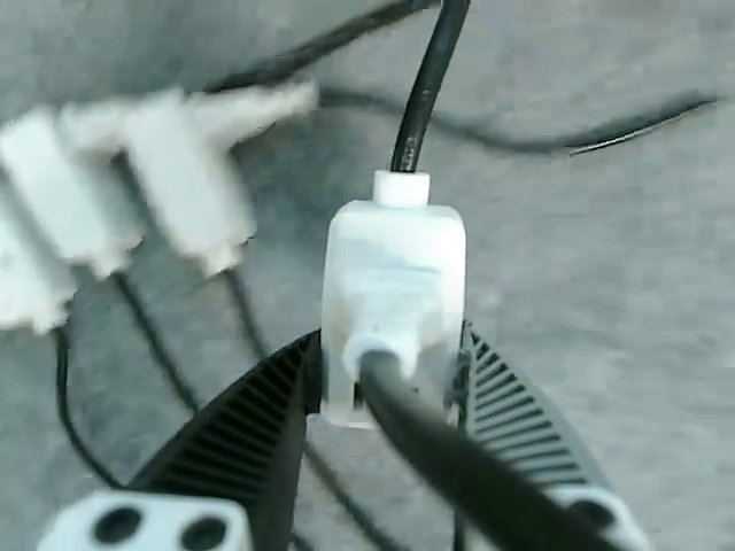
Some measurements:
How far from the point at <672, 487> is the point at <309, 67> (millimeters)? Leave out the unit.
228
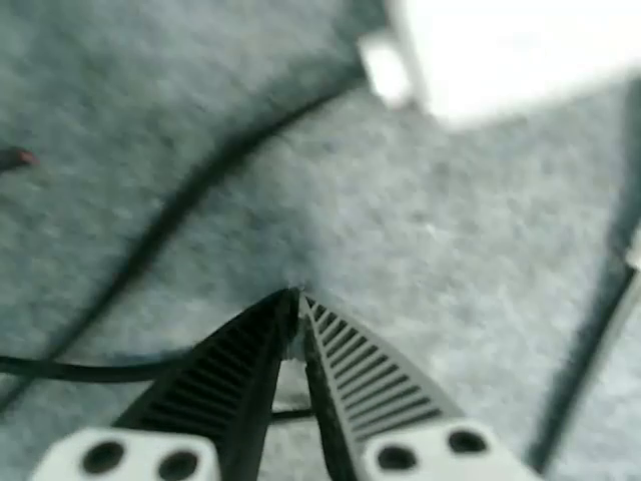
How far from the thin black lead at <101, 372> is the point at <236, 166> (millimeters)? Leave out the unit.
88
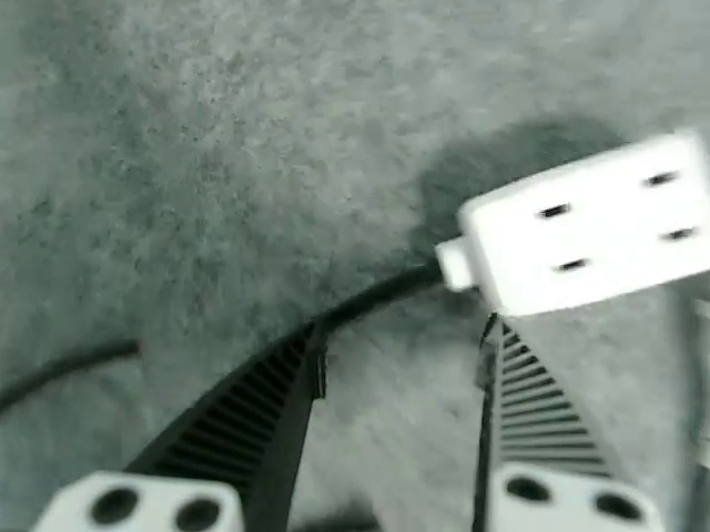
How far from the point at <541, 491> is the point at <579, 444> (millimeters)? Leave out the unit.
15
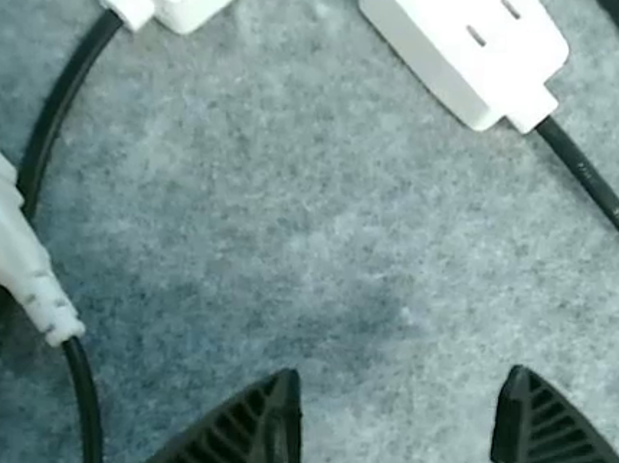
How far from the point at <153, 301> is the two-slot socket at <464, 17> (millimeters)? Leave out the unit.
99
